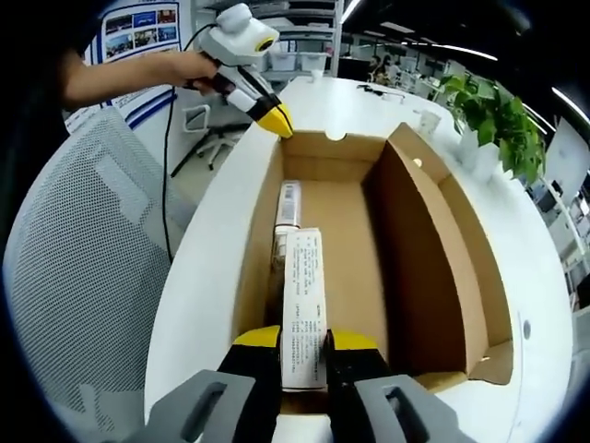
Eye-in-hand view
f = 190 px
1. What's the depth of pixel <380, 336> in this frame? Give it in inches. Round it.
7
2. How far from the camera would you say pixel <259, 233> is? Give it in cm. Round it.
16
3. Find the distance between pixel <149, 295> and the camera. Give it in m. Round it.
0.20
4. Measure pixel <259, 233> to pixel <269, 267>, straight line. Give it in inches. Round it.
2
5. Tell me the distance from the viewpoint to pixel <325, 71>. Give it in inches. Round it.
59
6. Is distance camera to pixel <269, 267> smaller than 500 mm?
yes
